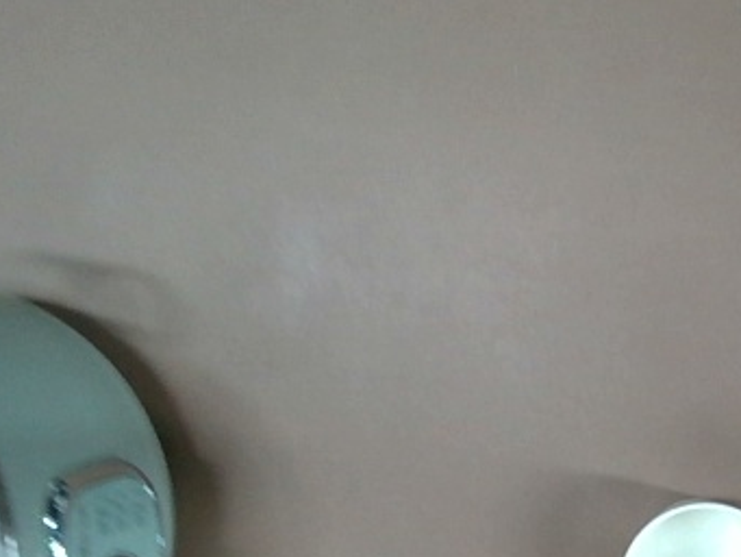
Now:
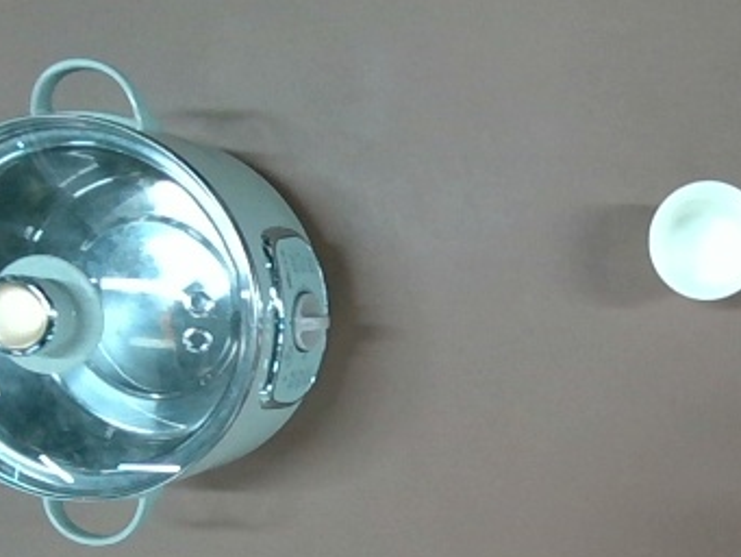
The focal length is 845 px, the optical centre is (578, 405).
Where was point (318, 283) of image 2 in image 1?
[151, 537]
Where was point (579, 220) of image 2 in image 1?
[541, 486]
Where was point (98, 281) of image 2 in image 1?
out of view
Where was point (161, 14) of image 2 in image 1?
[34, 123]
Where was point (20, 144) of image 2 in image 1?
out of view
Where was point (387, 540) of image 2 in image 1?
out of view
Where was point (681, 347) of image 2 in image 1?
out of view
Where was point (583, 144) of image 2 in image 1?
[563, 385]
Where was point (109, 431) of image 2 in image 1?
out of view
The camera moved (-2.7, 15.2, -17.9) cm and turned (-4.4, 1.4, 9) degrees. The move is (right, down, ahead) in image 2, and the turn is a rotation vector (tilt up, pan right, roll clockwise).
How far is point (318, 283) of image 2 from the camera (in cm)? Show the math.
Same point in image 1: (151, 537)
Lens distortion: small
Corrected for the turn = (151, 537) rotated by (4.4, -1.4, -9) degrees = (151, 539)
Parallax in y = 539 − 283 = 256 px
Pixels from centre = 539 − 405 = 134 px
Depth = (focal length × move down − pixels from centre × move ahead) ÷ parallax = (845 × 15.2 − 134 × (-17.9)) ÷ 256 = (12844 − (-2398.6)) ÷ 256 = 15242.6 ÷ 256 = 59.5 cm
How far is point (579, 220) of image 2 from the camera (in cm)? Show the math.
Same point in image 1: (541, 486)
Lens distortion: small
Corrected for the turn = (541, 486) rotated by (4.4, -1.4, -9) degrees = (529, 428)
Parallax in y = 428 − 220 = 208 px
Pixels from centre = 428 − 405 = 23 px
Depth = (focal length × move down − pixels from centre × move ahead) ÷ parallax = (845 × 15.2 − 23 × (-17.9)) ÷ 208 = (12844 − (-411.7)) ÷ 208 = 13255.7 ÷ 208 = 63.7 cm
